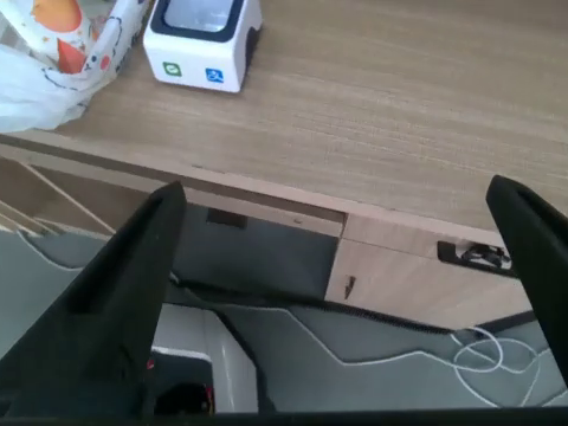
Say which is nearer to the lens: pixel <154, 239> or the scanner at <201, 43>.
Pixel <154, 239>.

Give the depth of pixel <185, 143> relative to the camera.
0.394 metres.

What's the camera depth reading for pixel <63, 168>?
0.544 metres.

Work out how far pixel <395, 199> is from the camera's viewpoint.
0.362 metres.

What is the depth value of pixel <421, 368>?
0.943 metres.

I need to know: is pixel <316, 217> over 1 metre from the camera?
Nope.

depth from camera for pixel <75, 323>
0.075 metres.

